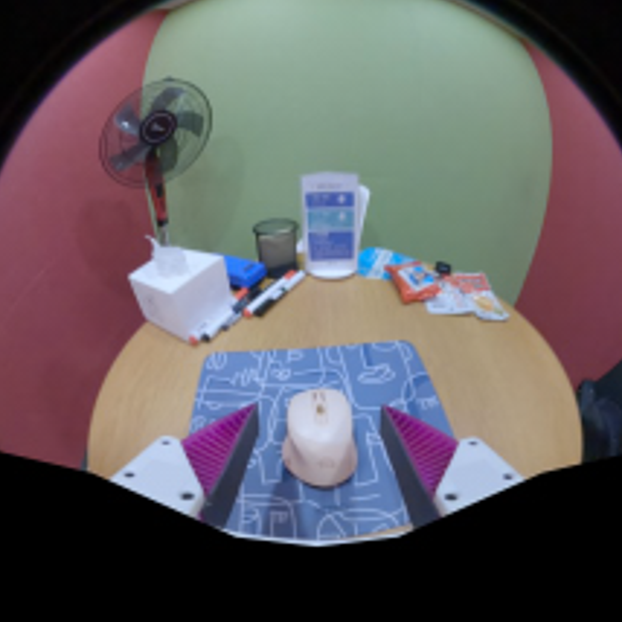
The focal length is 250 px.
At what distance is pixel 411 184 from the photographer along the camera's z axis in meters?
1.06

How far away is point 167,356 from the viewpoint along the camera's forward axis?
341mm

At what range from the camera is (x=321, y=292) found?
1.541ft

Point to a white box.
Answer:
[178,286]

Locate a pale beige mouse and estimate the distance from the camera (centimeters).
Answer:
(318, 434), 20.7 centimeters

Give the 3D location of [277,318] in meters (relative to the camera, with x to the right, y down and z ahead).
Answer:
(-0.054, 0.011, 0.409)

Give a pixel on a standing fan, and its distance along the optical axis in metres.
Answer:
(155, 138), 0.560 metres

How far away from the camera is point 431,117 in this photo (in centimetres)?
81.6

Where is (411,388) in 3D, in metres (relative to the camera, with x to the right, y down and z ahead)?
(0.125, 0.096, 0.291)

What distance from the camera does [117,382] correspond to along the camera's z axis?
29.1 centimetres

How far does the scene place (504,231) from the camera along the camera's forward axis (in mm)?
1096

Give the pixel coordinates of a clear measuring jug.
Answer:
(277,248)

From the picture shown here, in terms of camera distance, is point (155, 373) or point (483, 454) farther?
point (155, 373)

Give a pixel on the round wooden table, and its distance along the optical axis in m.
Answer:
(138,385), 0.292 m

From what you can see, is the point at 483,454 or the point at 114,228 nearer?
the point at 483,454

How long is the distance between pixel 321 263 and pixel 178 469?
0.46 meters

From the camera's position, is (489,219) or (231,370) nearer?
(231,370)

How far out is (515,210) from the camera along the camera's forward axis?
3.280ft

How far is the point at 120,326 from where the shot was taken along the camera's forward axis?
112.6 centimetres

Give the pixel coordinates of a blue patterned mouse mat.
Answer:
(312, 376)

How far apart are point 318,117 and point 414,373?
3.705 ft

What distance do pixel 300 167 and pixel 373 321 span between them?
3.186 feet

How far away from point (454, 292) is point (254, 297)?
1.269ft
